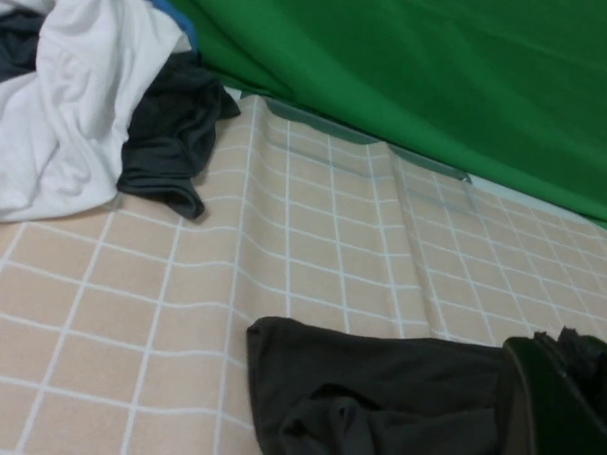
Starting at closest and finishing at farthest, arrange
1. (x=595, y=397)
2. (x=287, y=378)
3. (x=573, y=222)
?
(x=595, y=397)
(x=287, y=378)
(x=573, y=222)

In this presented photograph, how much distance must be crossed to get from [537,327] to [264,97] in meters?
0.379

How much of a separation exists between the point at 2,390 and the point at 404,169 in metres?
0.489

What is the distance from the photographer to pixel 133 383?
1.139 feet

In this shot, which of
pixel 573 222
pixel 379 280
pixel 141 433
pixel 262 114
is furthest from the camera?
pixel 573 222

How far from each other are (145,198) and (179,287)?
9.5cm

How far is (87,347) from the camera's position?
354 mm

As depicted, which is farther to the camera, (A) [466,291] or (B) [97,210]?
(A) [466,291]

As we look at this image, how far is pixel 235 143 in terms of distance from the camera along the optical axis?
56.3cm

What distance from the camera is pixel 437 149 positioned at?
69.0 cm

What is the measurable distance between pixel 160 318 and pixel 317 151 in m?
0.306

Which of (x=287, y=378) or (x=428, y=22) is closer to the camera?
(x=287, y=378)

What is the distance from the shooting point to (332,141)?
2.180 feet

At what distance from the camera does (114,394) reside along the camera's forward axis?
13.31 inches

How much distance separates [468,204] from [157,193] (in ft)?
1.244

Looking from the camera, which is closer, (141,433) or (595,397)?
(595,397)

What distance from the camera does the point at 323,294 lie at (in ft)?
1.528

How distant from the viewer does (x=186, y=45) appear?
53.2 cm

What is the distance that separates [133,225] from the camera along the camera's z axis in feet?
1.454

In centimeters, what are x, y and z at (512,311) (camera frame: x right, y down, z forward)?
(20.4, 8.3, 54.8)

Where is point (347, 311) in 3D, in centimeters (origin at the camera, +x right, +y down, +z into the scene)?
(3.6, 6.9, 46.1)

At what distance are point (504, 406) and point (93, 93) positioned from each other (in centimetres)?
43.0

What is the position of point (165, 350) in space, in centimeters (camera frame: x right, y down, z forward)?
(-8.8, 7.9, 37.2)
